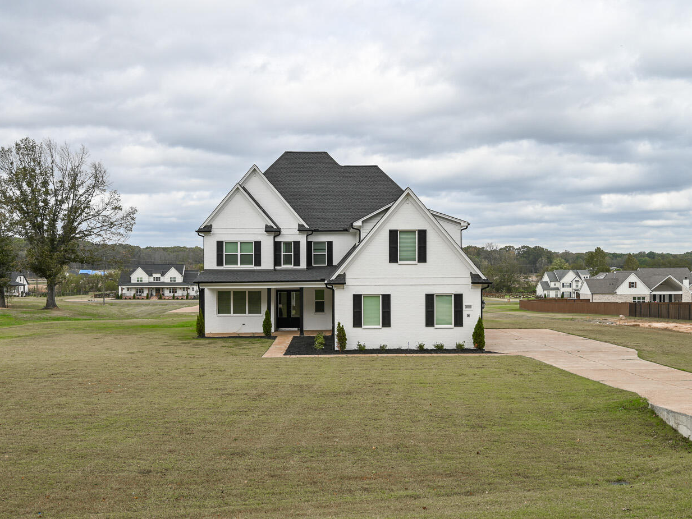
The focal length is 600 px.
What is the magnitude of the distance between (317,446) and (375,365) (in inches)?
398

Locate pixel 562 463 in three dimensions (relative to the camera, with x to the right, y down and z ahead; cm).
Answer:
(378, 358, 1018)

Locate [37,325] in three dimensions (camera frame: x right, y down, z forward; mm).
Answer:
(-20658, 4504, 40263)

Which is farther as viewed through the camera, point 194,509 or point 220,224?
point 220,224

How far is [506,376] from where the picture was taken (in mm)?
18502

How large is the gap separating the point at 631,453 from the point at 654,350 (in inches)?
661

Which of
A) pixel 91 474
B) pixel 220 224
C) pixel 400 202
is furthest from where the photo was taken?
pixel 220 224

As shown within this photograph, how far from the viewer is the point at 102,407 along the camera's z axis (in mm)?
14392

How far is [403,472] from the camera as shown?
977 cm

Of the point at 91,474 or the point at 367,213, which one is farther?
the point at 367,213

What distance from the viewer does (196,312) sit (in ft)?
177

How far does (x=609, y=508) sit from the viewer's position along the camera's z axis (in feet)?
23.5

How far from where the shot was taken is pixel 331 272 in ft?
101

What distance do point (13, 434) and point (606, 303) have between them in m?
57.1

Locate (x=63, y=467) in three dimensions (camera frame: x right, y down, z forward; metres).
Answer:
(-4.75, 3.51, 9.99)

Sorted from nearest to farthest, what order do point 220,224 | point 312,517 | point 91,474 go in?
point 312,517 < point 91,474 < point 220,224

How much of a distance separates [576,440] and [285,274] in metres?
21.0

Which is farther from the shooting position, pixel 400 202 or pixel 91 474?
pixel 400 202

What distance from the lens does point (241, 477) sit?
31.4ft

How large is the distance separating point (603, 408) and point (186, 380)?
11.7 m

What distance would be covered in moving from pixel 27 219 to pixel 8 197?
2.42 metres

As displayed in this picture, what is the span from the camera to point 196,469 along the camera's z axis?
9943mm

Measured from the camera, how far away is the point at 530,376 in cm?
1848
